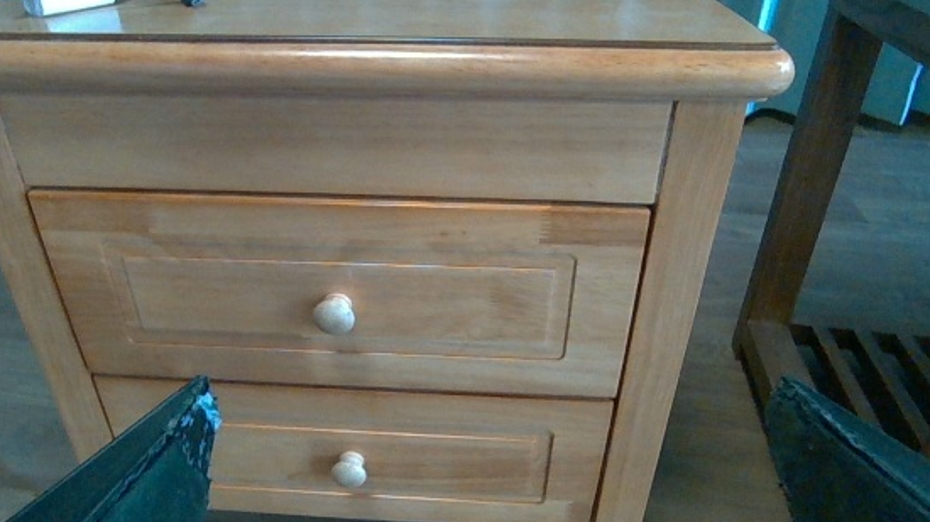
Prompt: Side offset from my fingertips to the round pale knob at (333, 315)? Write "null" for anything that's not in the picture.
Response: Should be 63 millimeters to the left.

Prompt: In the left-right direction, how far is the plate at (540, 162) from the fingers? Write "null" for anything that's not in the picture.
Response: null

